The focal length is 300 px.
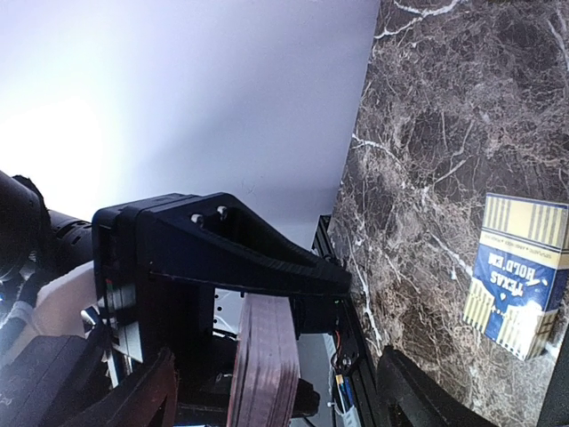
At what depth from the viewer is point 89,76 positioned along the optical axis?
1.373ft

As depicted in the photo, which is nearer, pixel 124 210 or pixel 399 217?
pixel 124 210

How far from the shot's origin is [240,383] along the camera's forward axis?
0.072m

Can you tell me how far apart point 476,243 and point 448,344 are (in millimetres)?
88

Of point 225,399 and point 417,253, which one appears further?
point 417,253

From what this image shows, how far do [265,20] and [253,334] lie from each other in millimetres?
468

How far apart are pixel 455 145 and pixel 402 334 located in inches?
7.66

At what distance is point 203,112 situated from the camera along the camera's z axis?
0.478 m

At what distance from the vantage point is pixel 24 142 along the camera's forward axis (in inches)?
18.00

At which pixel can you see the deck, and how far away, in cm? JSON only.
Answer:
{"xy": [267, 347], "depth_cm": 7.4}

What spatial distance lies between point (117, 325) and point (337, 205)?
448mm

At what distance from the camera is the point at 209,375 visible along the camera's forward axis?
13.8 centimetres

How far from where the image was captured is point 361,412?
0.331 m

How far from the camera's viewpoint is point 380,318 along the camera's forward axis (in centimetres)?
33.6

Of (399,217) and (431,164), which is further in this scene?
(399,217)

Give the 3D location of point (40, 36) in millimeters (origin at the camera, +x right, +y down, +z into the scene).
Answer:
(-417, -314, 361)

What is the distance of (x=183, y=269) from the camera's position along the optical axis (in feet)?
0.333

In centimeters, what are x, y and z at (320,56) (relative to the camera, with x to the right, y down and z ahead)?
(7.1, -25.4, 44.3)
